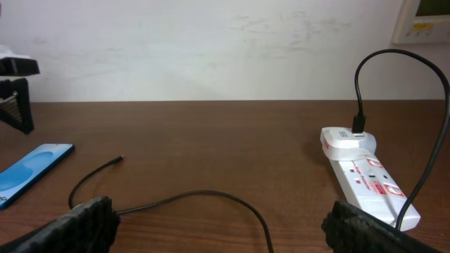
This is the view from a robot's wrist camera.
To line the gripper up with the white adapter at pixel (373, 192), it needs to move 0.189 m to the right.
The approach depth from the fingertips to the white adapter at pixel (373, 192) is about 0.156 m.
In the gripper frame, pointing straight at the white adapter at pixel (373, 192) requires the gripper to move down.
